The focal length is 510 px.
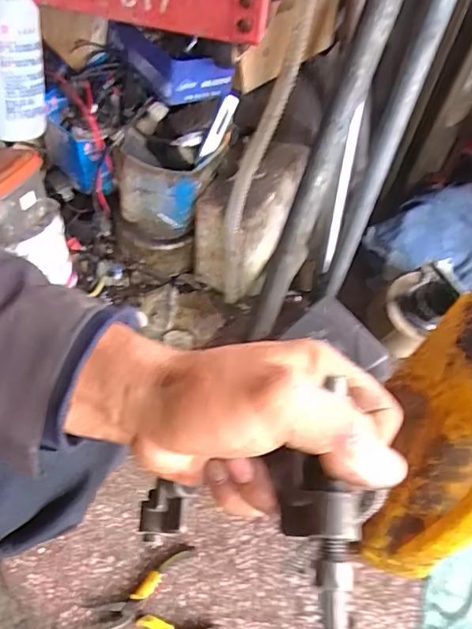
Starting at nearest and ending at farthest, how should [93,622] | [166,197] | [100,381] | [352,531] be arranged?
[352,531]
[100,381]
[93,622]
[166,197]

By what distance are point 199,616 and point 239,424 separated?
18.56 inches

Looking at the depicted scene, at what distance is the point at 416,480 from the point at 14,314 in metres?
0.419

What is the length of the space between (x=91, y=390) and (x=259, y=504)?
9.3 cm

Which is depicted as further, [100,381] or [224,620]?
[224,620]

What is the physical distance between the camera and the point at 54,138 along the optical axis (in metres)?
0.721

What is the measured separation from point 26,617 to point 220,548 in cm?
24.3

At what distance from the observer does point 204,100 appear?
70.5 cm

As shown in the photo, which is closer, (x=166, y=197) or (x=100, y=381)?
(x=100, y=381)

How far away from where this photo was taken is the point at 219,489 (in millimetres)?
235

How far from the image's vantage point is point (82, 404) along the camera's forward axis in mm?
234

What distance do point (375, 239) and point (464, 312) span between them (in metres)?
0.367

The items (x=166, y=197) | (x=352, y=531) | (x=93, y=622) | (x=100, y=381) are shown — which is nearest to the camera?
(x=352, y=531)

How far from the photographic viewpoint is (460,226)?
0.863 meters

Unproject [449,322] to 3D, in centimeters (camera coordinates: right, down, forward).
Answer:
(19.4, 1.6, 52.9)

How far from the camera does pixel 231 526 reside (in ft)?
2.011

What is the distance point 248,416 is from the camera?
0.193 meters

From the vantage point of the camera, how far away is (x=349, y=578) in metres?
0.189

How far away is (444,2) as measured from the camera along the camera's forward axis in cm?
59.4

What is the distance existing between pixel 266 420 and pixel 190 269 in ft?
2.055

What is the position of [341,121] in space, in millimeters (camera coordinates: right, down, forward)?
(101, -197, 602)

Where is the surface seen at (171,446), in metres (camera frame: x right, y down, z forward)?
(-0.030, 0.059, 0.213)

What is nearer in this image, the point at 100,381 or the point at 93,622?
the point at 100,381
